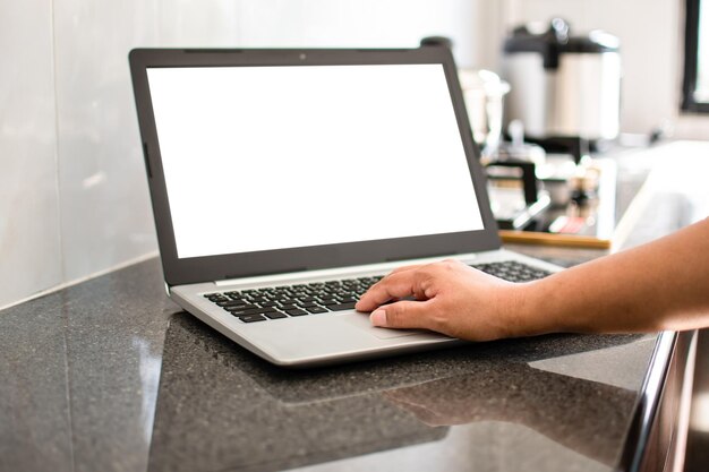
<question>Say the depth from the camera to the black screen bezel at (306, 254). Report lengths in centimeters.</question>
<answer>approximately 137.5 centimeters</answer>
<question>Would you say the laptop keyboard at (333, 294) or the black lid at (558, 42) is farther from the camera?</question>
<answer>the black lid</answer>
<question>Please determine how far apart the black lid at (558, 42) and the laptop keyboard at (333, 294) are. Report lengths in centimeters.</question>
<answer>approximately 136.2 centimeters</answer>
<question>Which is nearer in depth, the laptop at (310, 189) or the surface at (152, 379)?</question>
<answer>the surface at (152, 379)</answer>
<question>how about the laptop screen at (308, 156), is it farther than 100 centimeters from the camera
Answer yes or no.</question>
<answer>yes</answer>
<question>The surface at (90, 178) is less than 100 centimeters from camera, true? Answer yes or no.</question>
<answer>no</answer>
